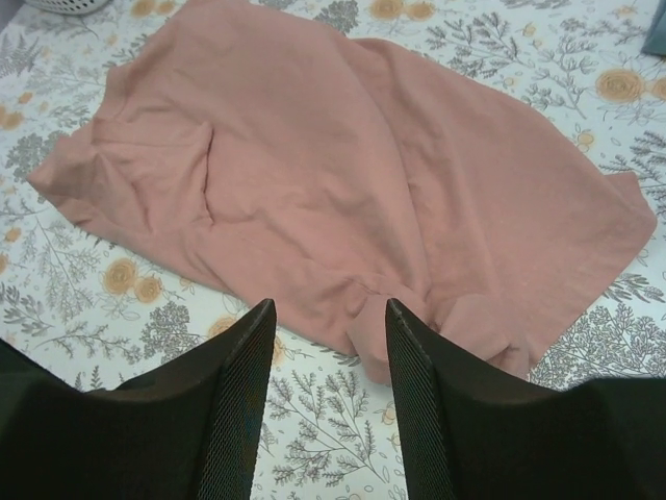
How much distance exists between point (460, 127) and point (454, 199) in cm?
7.9

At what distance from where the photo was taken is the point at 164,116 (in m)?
0.493

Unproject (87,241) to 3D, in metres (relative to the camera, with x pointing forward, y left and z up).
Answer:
(0.454, 0.275, 0.015)

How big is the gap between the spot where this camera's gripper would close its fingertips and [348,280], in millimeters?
214

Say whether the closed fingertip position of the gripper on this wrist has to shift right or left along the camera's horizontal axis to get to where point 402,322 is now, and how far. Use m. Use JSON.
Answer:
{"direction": "right", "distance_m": 0.021}

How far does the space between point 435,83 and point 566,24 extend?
14.4 centimetres

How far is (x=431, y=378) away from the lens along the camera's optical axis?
8.0 centimetres

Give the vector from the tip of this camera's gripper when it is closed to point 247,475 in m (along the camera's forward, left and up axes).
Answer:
(-0.047, 0.020, -0.036)

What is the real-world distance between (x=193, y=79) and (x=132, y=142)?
106 mm

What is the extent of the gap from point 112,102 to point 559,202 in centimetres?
52.7

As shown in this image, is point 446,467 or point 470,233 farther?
point 470,233

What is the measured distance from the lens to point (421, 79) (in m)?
0.426

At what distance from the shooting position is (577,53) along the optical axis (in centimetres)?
39.7

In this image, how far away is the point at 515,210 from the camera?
357 millimetres

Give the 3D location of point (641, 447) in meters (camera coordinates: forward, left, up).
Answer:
(0.031, -0.024, -0.015)

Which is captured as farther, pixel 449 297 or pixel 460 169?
pixel 460 169

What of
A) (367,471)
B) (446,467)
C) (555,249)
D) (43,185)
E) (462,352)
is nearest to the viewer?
(446,467)

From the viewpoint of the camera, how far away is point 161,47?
19.55 inches

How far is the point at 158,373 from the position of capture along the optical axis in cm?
8.2

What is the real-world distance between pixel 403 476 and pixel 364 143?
0.301 m

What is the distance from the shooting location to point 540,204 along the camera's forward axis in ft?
1.162

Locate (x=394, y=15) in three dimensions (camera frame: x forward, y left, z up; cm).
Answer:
(46.7, -7.1, 27.6)

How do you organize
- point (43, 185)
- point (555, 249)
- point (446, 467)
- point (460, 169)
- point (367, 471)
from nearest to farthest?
1. point (446, 467)
2. point (367, 471)
3. point (555, 249)
4. point (460, 169)
5. point (43, 185)

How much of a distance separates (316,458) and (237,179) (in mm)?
282

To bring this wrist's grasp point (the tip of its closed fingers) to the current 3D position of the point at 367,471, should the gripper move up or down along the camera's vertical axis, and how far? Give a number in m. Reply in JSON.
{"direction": "down", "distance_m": 0.148}

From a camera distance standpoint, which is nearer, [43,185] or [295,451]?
[295,451]

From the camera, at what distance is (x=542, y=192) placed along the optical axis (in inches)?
14.07
